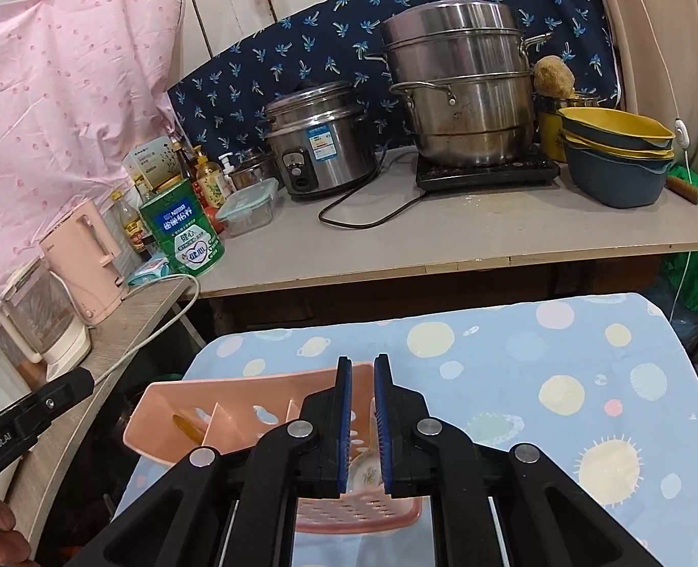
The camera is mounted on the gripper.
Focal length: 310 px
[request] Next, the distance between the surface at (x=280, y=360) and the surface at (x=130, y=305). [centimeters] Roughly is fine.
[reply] Approx. 41cm
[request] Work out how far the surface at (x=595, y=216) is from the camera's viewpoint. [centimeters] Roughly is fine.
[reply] Approx. 38cm
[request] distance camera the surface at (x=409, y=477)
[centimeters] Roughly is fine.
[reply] Approx. 6cm
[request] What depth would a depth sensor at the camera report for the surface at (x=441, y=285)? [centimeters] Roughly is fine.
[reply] Approx. 48cm
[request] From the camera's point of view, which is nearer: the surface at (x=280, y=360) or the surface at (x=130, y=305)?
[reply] The surface at (x=280, y=360)
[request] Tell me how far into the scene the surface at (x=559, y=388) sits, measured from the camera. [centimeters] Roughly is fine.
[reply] Approx. 24cm
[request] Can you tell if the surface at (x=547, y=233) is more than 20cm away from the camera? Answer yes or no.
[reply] Yes
